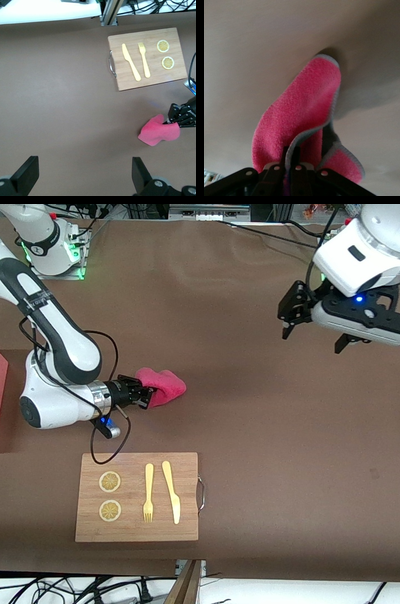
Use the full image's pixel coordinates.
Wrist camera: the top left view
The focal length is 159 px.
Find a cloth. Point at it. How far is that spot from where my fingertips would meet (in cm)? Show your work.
Where the fingertips would meet: at (85, 159), depth ≈ 16.4 cm
Cloth: at (158, 131), depth ≈ 58.2 cm
Ahead = object depth - fingertip depth = 58.2 - 16.4 = 41.8 cm
Right of the fingertips ≈ 24.0 cm
Down from the fingertips ≈ 5.4 cm
Total distance = √(ahead² + right² + down²) = √(41.8² + 24.0² + 5.4²) = 48.5 cm
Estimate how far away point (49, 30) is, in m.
0.65
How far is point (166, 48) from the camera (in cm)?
72.3
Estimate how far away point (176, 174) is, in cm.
71.0
